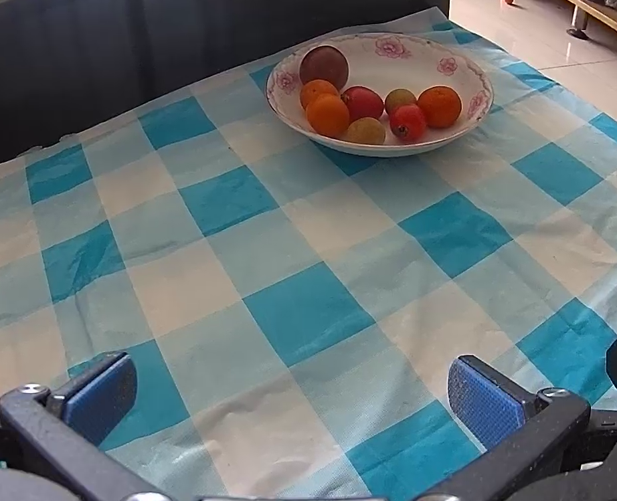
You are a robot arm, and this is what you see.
Between the blue checked tablecloth at (x=288, y=247) and point (x=302, y=37), what's the distance?
27.0 cm

What's the depth to the dark plum?
39.0 cm

What's the camera's distance to point (x=546, y=201)?
32.3 cm

